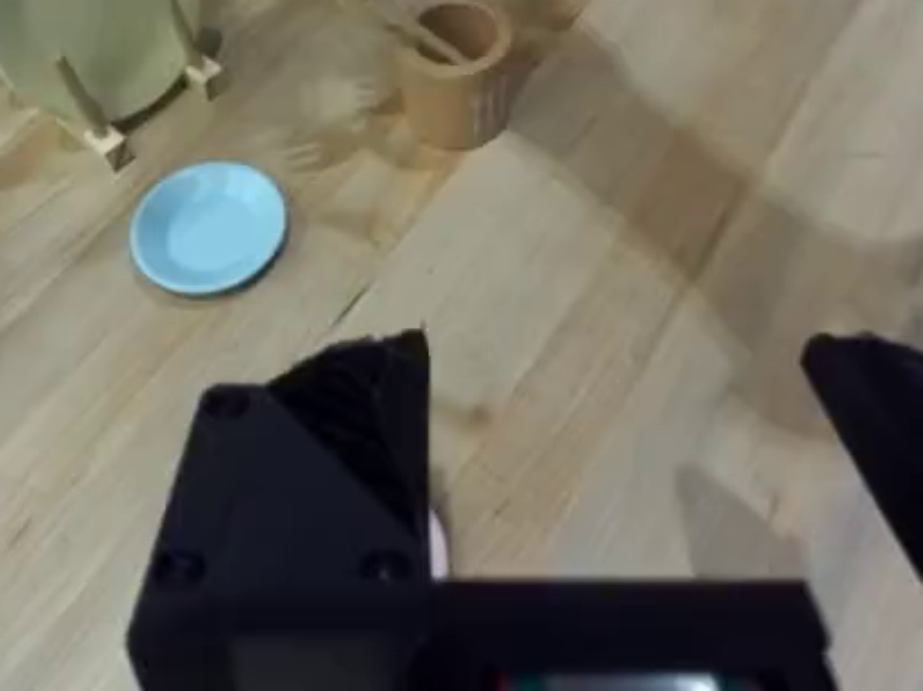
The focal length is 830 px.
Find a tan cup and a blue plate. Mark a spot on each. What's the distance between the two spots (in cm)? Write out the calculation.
Tan cup: at (454, 94), depth ≈ 42.3 cm
Blue plate: at (207, 225), depth ≈ 43.0 cm
Offset in the image plane ≈ 14.5 cm
Depth offset = 43.0 − 42.3 = 0.7 cm
Total distance = √(offset in the image plane² + depth offset²) = √(14.5² + 0.7²) = 14.5 cm
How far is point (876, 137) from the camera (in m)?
0.445
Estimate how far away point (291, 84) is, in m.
0.480
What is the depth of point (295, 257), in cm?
42.3
